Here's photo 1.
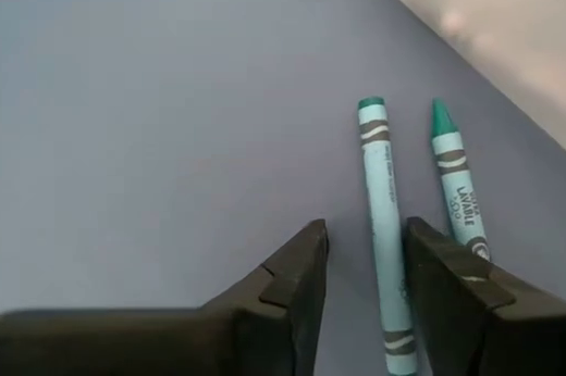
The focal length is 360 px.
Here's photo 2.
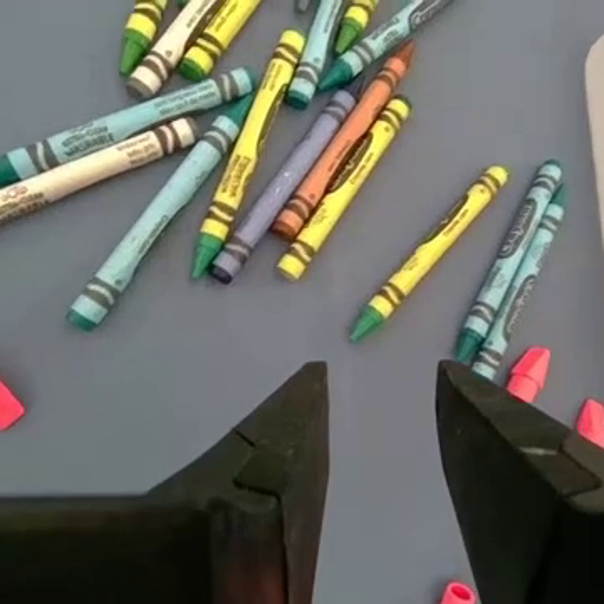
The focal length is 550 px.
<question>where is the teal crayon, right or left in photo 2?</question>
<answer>Left</answer>
